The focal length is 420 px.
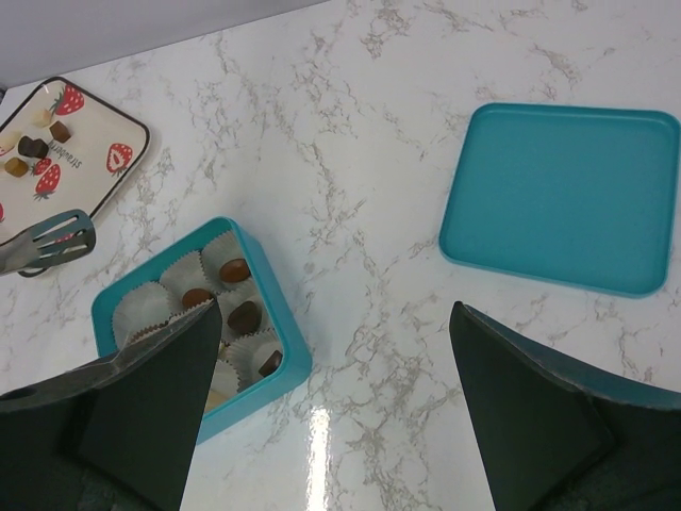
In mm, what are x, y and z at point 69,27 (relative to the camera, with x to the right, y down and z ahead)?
(-446, -380, 681)

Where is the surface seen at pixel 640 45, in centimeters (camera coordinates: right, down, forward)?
(31.2, -21.8, 42.6)

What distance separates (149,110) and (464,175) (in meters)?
0.492

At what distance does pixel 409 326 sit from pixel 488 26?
378 millimetres

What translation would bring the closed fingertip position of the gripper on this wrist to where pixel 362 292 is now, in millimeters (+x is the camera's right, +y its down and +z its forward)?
(26, 15, 266)

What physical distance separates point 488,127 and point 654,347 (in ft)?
0.840

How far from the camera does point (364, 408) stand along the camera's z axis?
372mm

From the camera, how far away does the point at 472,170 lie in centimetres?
42.7

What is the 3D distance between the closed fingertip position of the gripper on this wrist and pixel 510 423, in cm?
6.9

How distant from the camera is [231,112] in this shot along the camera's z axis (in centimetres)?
57.8

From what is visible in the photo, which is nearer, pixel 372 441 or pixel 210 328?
pixel 210 328

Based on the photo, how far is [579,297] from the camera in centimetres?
35.3

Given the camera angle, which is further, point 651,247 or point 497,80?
point 497,80

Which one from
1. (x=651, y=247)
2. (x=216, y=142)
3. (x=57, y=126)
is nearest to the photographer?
(x=651, y=247)

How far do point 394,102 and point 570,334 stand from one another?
0.318 meters

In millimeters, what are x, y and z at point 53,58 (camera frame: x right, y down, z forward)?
(-514, -358, 742)

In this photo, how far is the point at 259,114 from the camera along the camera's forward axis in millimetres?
559

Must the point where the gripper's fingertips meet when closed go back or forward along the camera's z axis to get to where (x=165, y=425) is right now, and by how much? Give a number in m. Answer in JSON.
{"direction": "back", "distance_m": 0.046}

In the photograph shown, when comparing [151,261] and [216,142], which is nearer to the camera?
[151,261]

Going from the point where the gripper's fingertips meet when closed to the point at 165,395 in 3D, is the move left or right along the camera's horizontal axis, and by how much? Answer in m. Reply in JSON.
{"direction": "left", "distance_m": 0.041}

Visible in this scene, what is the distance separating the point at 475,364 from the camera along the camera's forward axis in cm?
12.3

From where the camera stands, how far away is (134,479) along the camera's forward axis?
8.7 cm

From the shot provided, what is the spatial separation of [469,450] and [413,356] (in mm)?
88

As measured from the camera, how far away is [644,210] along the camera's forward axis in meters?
0.362

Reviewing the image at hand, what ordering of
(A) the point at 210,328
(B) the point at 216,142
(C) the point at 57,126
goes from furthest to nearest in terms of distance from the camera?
(C) the point at 57,126 → (B) the point at 216,142 → (A) the point at 210,328

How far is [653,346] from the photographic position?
0.323 m

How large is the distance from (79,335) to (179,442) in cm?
48.5
